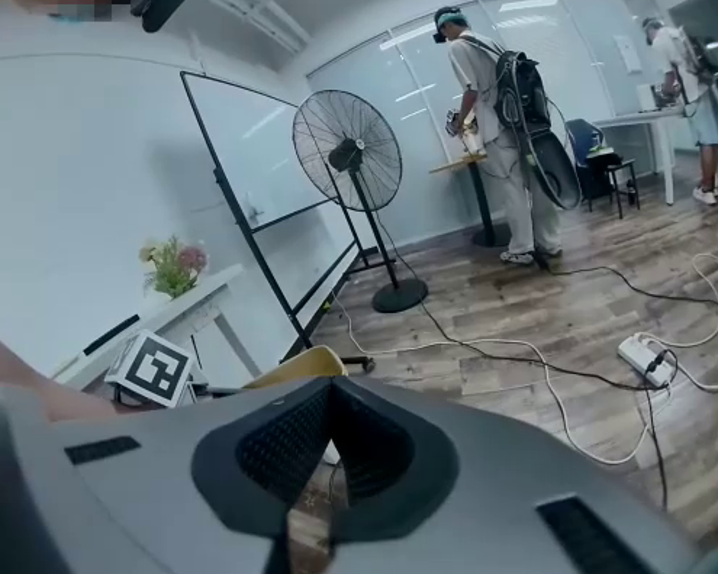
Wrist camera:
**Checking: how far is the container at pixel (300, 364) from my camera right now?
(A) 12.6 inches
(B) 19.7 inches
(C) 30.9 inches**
A

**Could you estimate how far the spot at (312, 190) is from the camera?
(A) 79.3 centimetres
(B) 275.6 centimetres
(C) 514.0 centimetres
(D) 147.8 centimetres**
D

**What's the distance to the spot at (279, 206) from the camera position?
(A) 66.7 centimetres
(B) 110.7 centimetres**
B

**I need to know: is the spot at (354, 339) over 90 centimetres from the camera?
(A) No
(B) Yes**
B

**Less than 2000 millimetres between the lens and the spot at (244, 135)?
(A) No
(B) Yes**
B

